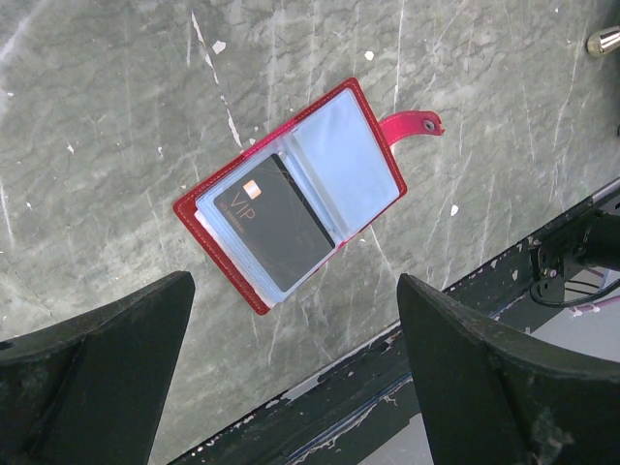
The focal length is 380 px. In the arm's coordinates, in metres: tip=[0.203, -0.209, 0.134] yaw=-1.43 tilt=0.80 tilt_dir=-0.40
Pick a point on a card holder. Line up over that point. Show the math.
Card holder: pixel (278, 210)
Spot straight below the gripper: (231, 232)
Offset right in the image ≈ 0.033 m
Offset up in the image ≈ 0.012 m
Image right, in the arm's axes = (cos(yaw), sin(yaw)) = (cos(-1.43), sin(-1.43)) = (0.140, -0.990)
Image up, in the arm's axes = (-sin(yaw), cos(yaw)) = (0.990, 0.140)
Move = offset right · image right + offset up · image up = 0.033 · (0.140, -0.990) + 0.012 · (0.990, 0.140) = (0.017, -0.031) m
Goal = tip + move = (0.203, -0.209) + (0.017, -0.031) = (0.220, -0.240) m
Distance to move = √(0.017² + (-0.031)²) = 0.035 m
Already lined up (within 0.02 m)? 0.035 ≥ 0.02, so no
